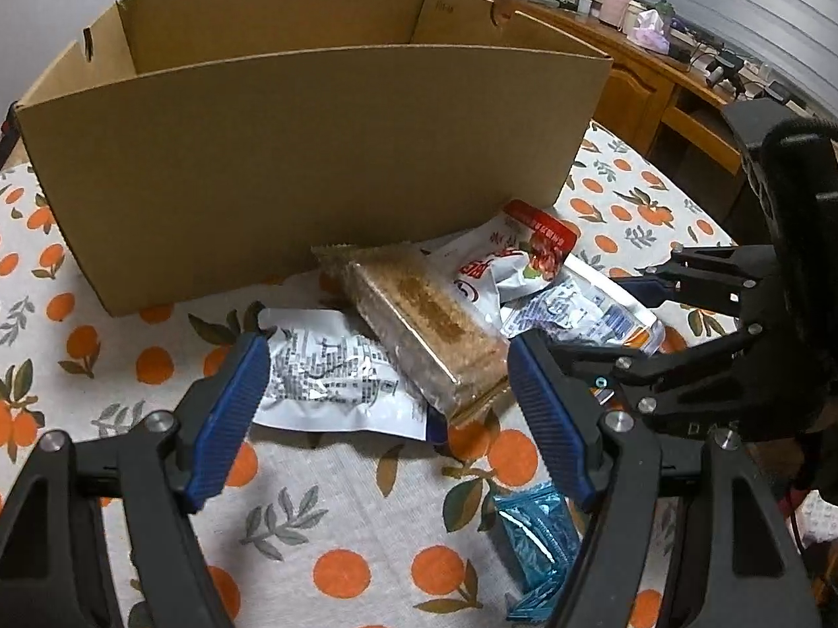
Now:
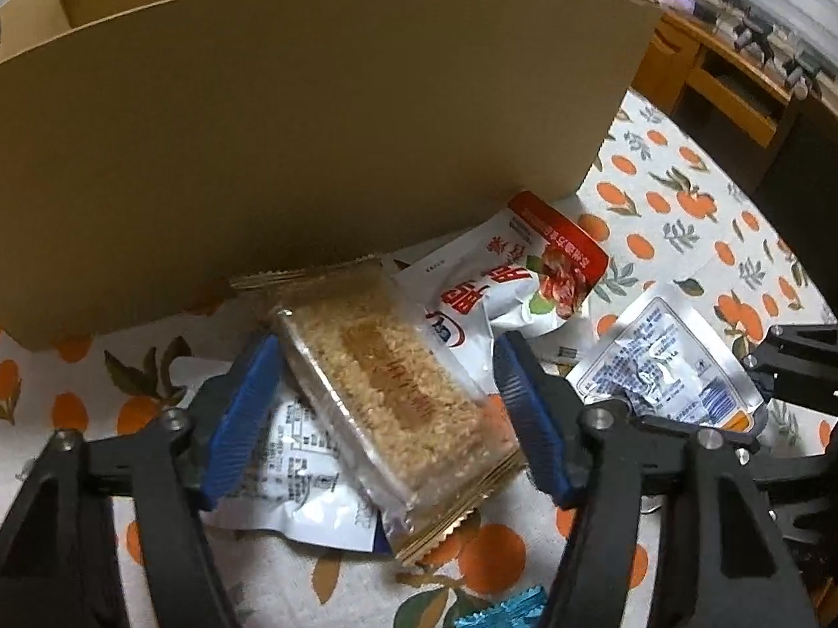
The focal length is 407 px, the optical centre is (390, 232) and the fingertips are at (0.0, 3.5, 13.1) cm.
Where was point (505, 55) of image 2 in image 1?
[501, 101]
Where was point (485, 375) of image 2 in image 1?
[496, 318]
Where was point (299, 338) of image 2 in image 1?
[370, 280]
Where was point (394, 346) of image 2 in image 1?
[431, 294]
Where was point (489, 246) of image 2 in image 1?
[491, 238]
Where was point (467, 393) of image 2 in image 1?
[484, 330]
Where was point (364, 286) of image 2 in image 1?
[406, 257]
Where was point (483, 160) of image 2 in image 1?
[486, 174]
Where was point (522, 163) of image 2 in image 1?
[512, 178]
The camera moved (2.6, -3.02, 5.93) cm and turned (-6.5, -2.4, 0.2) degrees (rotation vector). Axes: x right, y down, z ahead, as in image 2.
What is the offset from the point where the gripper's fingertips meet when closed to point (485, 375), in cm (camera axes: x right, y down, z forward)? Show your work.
Same point in image 1: (496, 318)
Lens distortion: small
With the camera's turn undone = (496, 318) rotated by (6.5, 2.4, -0.2) degrees = (513, 271)
Shift in y = 271 - 375 = -104 px
Pixels from centre = 271 - 232 = 39 px
Depth = (focal length · move down - pixels from centre · move ahead) / shift = (407 · (-3.02) - 39 · 5.93) / (-104) = (-1229.14 - 231.27) / (-104) = -1460.41 / (-104) = 14.0 cm
Right of the camera ≈ 3.5 cm
Down from the camera ≈ 5.2 cm
From the fingertips = (right, down, depth) - fingertips = (3.5, 5.2, 14.0) - (0.0, 3.5, 13.1) = (3.5, 1.7, 0.9) cm
Would the fingertips close on that exact spot? no
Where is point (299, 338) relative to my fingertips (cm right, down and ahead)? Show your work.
Same point in image 1: (370, 280)
Lens distortion: small
With the camera's turn undone = (370, 280) rotated by (6.5, 2.4, -0.2) degrees = (387, 234)
Shift in y = 234 - 338 = -104 px
Pixels from centre = 234 - 232 = 2 px
Depth = (focal length · move down - pixels from centre · move ahead) / shift = (407 · (-3.02) - 2 · 5.93) / (-104) = (-1229.14 - 11.86) / (-104) = -1241 / (-104) = 11.9 cm
Right of the camera ≈ -2.8 cm
Down from the camera ≈ 3.2 cm
From the fingertips = (right, down, depth) - fingertips = (-2.8, 3.2, 11.9) - (0.0, 3.5, 13.1) = (-2.8, -0.3, -1.2) cm
Would the fingertips close on that exact spot? maybe
